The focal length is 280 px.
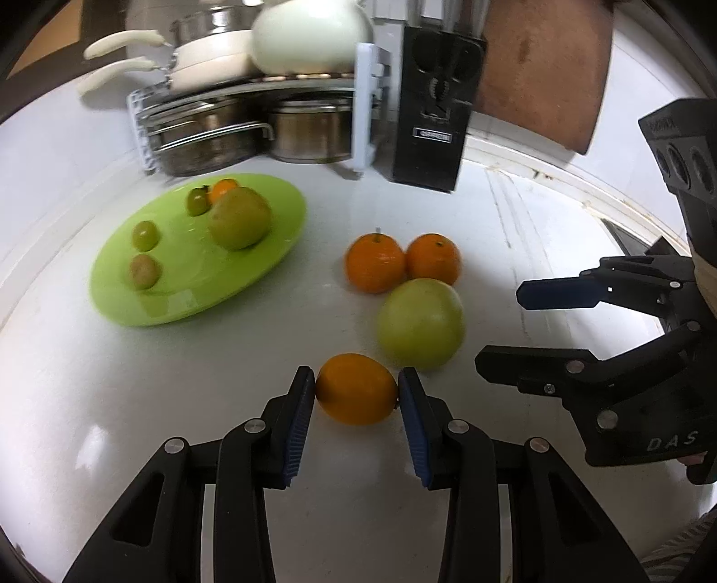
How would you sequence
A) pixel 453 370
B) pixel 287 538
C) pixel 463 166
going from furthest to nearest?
pixel 463 166
pixel 453 370
pixel 287 538

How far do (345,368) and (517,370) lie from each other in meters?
0.07

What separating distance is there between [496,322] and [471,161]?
372 millimetres

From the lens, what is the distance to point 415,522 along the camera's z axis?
9.3 cm

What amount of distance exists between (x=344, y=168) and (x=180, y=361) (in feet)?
1.01

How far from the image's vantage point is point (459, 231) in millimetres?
257

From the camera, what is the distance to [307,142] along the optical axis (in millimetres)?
334

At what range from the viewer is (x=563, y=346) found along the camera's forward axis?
164 millimetres

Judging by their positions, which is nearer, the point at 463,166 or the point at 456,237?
the point at 456,237

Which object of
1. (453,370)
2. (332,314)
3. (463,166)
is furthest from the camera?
(463,166)

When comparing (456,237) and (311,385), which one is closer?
(311,385)

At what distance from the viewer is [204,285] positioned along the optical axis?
0.574 ft

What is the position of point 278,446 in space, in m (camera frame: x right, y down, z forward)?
(-0.023, 0.044, 0.068)

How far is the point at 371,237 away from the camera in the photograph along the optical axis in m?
0.18

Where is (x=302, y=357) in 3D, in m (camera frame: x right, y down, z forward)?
(-0.032, 0.038, 0.154)

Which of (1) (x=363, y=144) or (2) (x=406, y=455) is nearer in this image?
(2) (x=406, y=455)

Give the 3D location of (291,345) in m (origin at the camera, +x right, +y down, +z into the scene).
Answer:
(-0.040, 0.032, 0.159)

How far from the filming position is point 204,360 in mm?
146

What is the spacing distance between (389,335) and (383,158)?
33.3 centimetres

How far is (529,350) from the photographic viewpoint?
3.82 inches

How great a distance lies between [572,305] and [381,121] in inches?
15.39

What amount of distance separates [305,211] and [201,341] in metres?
0.14

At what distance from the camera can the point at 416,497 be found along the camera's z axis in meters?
0.10
